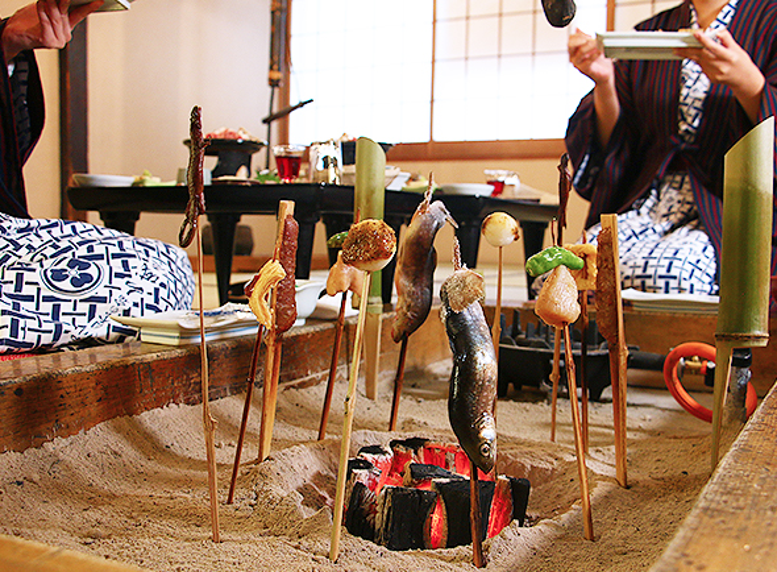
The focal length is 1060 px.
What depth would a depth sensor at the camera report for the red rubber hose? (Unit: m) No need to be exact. That's 1.4 m.
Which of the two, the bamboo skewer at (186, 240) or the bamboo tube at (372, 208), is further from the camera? The bamboo tube, it's more distant.
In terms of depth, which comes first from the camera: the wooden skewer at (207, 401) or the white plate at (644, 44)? The wooden skewer, by the look of it.
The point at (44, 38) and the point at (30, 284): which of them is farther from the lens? The point at (44, 38), I'd say.
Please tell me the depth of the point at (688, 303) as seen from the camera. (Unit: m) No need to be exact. Approximately 2.0 m.
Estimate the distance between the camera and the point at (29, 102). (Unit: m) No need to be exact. Approximately 2.0 m.
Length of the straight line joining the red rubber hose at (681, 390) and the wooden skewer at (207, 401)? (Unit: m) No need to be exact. That's roughly 0.7 m.
